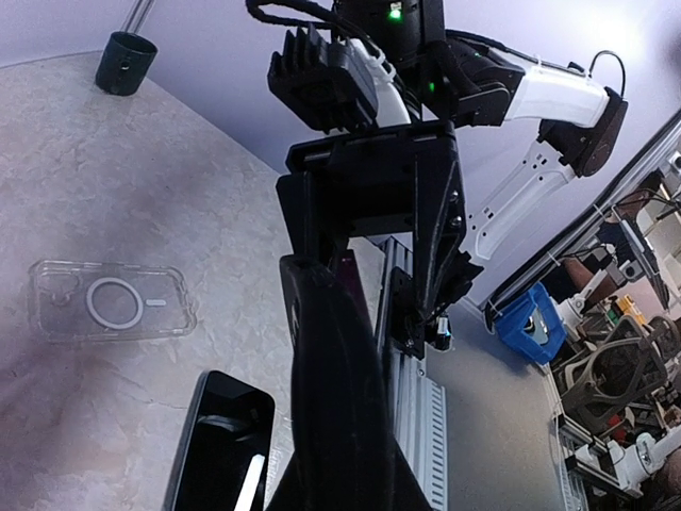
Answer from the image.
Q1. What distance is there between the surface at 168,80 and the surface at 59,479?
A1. 76.1cm

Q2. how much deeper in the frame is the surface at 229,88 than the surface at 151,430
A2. 44.0cm

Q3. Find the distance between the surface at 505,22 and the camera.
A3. 53.8cm

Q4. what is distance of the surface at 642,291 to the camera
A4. 317.3cm

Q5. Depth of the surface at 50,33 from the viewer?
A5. 42.6cm

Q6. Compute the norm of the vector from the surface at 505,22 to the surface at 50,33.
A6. 80.1cm

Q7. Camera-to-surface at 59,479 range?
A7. 16.9cm

